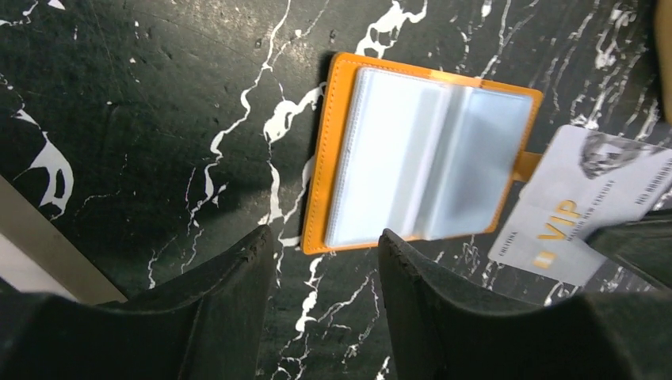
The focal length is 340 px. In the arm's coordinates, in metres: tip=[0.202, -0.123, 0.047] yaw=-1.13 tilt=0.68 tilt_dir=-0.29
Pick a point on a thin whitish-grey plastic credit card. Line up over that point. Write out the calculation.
Thin whitish-grey plastic credit card: at (582, 199)
Spot straight below the gripper: (294, 206)
Error right in the image: about 0.121 m
Error up in the image: about 0.007 m
Image right, in the arm's axes = (cos(yaw), sin(yaw)) = (cos(-1.13), sin(-1.13)) = (0.427, -0.904)
Image up, in the arm's axes = (-sin(yaw), cos(yaw)) = (0.904, 0.427)
Move = error right * image right + error up * image up = 0.121 * (0.427, -0.904) + 0.007 * (0.904, 0.427) = (0.058, -0.106) m
Goal = tip + move = (0.202, -0.123) + (0.058, -0.106) = (0.260, -0.229) m
Length of the move = sqrt(0.058^2 + (-0.106)^2) = 0.121 m
Lined up before the move (within 0.02 m)? 0.121 >= 0.02, so no
